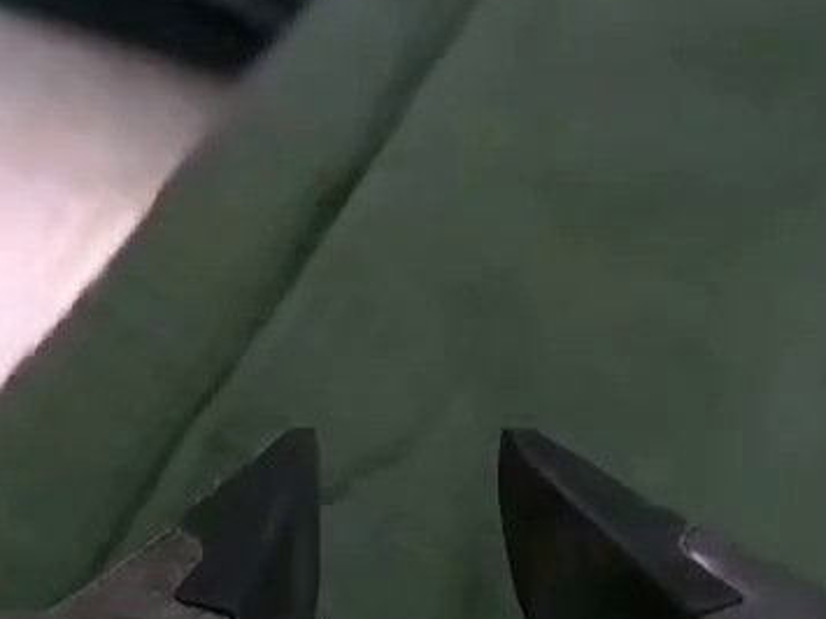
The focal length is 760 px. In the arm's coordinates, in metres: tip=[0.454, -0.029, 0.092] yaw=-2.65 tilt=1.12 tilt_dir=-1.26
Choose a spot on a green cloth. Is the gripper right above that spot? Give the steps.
Green cloth: pixel (624, 196)
Where the gripper would land: (341, 552)
Error right in the image ~ 0.049 m
Error up in the image ~ 0.071 m
Image right, in the arm's axes = (cos(yaw), sin(yaw)) = (cos(-2.65), sin(-2.65)) = (-0.882, -0.472)
Image up, in the arm's axes = (-sin(yaw), cos(yaw)) = (0.472, -0.882)
Move = error right * image right + error up * image up = 0.049 * (-0.882, -0.472) + 0.071 * (0.472, -0.882) = (-0.010, -0.086) m
New position = tip + move = (0.454, -0.029) + (-0.010, -0.086) = (0.444, -0.115) m
Length of the move = sqrt((-0.010)**2 + (-0.086)**2) = 0.087 m
Lined up (within 0.02 m)? 0.087 >= 0.02, so no
